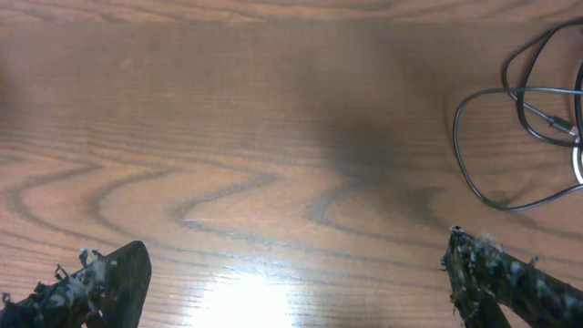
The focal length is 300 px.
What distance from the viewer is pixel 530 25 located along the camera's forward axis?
1.011 ft

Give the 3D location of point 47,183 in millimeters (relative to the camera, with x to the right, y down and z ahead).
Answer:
(-262, 23, 318)

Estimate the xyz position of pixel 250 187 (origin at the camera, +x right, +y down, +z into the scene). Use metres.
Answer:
(-0.038, 0.025, 0.298)

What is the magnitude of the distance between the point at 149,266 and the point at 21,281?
0.314 metres

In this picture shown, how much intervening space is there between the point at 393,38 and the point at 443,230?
204 millimetres

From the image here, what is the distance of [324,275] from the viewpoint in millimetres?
274

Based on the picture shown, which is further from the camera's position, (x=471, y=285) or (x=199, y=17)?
(x=199, y=17)

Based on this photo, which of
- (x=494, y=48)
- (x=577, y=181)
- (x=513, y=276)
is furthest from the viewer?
(x=494, y=48)

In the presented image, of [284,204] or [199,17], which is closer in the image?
[284,204]

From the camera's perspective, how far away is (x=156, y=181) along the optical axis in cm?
30.8

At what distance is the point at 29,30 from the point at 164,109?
21.5 cm

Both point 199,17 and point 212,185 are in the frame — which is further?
point 199,17

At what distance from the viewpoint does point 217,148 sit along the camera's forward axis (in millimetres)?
310

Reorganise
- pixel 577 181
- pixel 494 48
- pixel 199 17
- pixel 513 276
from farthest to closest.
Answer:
pixel 199 17 > pixel 494 48 > pixel 577 181 > pixel 513 276

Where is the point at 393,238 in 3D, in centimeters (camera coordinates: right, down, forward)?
(9.7, 7.0, 27.5)

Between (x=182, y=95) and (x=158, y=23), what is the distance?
101 mm

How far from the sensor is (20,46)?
1.177 feet

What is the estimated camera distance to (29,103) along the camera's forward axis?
0.341 m

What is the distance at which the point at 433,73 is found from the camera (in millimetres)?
306

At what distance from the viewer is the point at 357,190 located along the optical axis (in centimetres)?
28.8

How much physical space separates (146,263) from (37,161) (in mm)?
329

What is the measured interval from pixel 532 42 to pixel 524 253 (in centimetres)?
21.4

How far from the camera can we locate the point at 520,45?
0.304m
